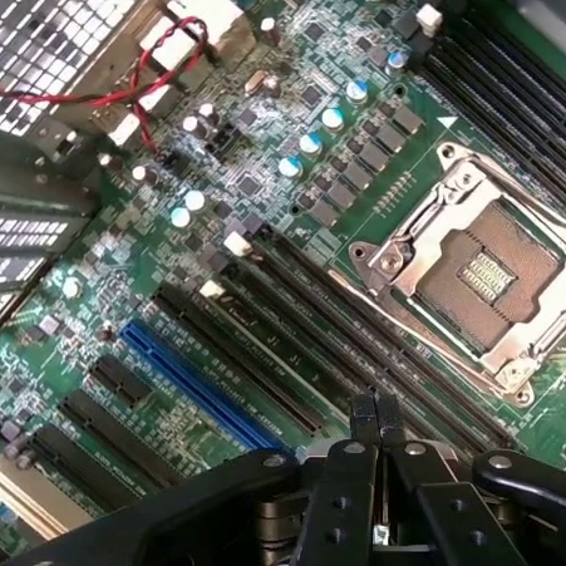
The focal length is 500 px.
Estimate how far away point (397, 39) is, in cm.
20.5
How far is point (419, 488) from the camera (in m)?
0.091
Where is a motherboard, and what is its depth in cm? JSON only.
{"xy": [314, 152], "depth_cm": 20.0}
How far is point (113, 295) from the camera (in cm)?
21.1
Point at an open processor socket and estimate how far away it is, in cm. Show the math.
Pixel: (488, 271)
Endpoints: (436, 338), (543, 203)
Apparent span = sqrt((543 - 436)^2 + (338 - 203)^2) = 172 px
Real span: about 7.2 cm
Distance = focal length * real span / apparent span = 500 * 7.2 / 172 = 20.9 cm
